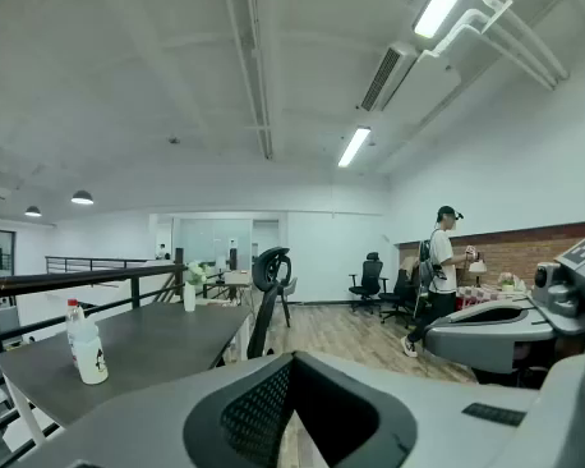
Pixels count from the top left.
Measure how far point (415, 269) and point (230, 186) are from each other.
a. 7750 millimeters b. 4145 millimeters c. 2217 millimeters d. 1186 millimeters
b. 4145 millimeters
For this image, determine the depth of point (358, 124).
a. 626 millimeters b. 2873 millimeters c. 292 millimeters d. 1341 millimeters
b. 2873 millimeters
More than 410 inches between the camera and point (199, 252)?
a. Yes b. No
b. No
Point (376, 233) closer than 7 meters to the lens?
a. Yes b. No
a. Yes
